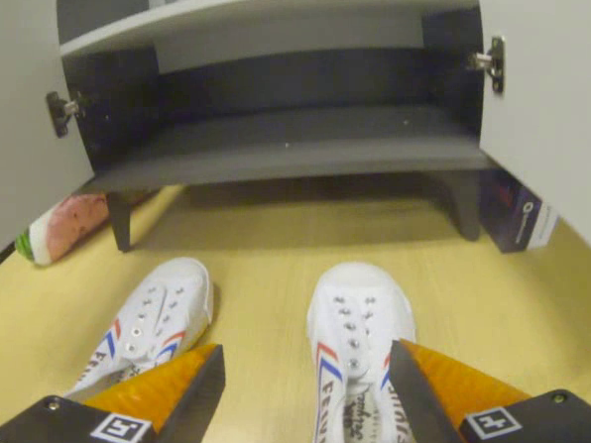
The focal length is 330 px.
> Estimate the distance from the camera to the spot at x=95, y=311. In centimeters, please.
33.8 cm
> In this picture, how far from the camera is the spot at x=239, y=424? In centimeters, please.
21.2 cm
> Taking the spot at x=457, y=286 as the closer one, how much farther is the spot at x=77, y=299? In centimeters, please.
5.2 cm
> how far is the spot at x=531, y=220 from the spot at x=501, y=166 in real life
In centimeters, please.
9.2 cm
